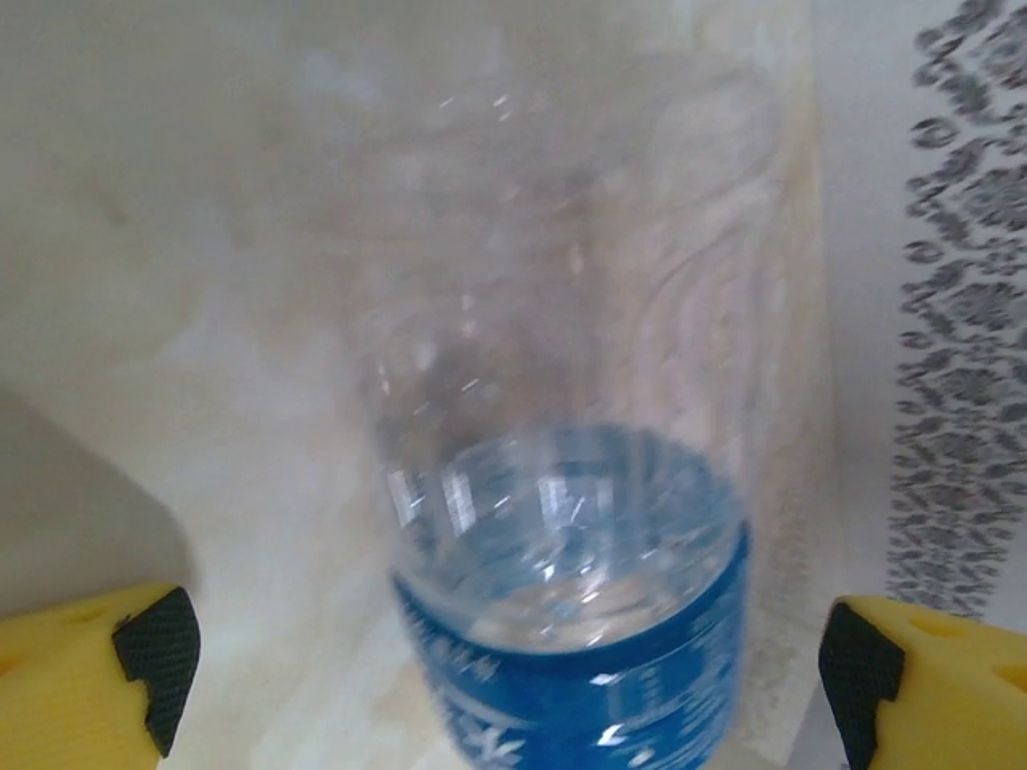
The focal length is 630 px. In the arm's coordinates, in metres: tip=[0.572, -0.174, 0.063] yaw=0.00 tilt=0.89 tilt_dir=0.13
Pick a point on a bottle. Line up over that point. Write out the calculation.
Bottle: at (578, 658)
Spot straight below the gripper: (508, 620)
Offset right in the picture ≈ 0.003 m
Offset up in the picture ≈ -0.003 m
Picture right, in the arm's axes = (cos(yaw), sin(yaw)) = (cos(0.00), sin(0.00)) = (1.000, 0.000)
Picture up, in the arm's axes = (-sin(yaw), cos(yaw)) = (0.000, 1.000)
Move = offset right × picture right + offset up × picture up = 0.003 × (1.000, 0.000) + (-0.003) × (0.000, 1.000) = (0.003, -0.003) m
Goal = tip + move = (0.572, -0.174) + (0.003, -0.003) = (0.575, -0.177) m
Length of the move = √(0.003² + (-0.003)²) = 0.004 m
Lined up to begin with (within 0.02 m)? 0.004 < 0.02, so yes
